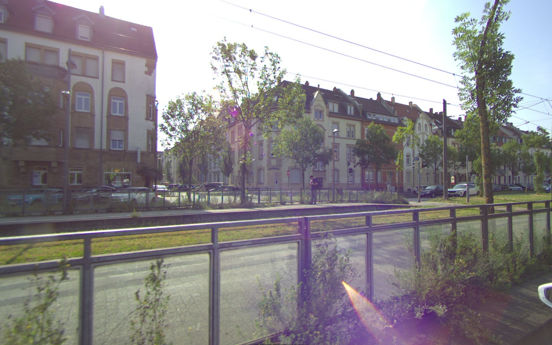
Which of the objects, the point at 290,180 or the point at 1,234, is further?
the point at 290,180

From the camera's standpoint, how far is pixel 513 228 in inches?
187

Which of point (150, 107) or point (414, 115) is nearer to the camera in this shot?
point (150, 107)

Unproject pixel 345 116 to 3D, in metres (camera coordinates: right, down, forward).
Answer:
(10.92, -9.06, 46.15)

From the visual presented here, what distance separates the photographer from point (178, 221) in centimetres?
1050

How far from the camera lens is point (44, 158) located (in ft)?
85.1

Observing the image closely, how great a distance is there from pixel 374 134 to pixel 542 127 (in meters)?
18.7

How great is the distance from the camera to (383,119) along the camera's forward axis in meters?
51.0

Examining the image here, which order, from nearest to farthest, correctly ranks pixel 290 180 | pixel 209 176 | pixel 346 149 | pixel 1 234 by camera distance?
pixel 1 234, pixel 290 180, pixel 346 149, pixel 209 176

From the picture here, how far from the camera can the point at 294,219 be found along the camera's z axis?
1125cm

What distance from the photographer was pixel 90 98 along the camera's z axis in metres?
28.6

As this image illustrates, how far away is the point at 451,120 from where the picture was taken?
68834 millimetres

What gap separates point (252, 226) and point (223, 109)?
7789 millimetres

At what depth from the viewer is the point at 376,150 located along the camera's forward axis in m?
39.4

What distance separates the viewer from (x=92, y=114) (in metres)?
28.6

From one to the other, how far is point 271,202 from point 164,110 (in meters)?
13.9

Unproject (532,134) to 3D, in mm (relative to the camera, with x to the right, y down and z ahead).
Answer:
(30373, -4632, 33799)

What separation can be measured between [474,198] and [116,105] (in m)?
35.7

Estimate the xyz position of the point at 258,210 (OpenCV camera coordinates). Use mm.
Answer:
(-848, 1532, 12412)

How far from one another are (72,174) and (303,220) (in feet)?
106

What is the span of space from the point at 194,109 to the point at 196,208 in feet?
43.2

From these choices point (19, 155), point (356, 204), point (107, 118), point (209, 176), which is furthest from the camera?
point (209, 176)

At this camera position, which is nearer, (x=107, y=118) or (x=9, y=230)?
(x=9, y=230)
